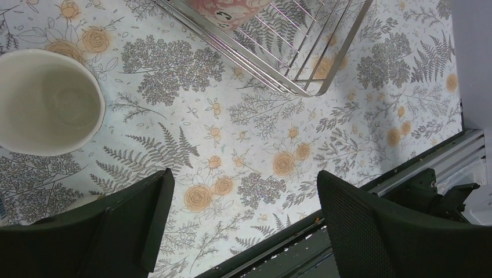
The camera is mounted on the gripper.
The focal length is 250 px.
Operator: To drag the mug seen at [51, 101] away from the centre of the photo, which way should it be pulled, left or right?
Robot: left
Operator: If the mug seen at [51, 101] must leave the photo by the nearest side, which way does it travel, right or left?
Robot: left
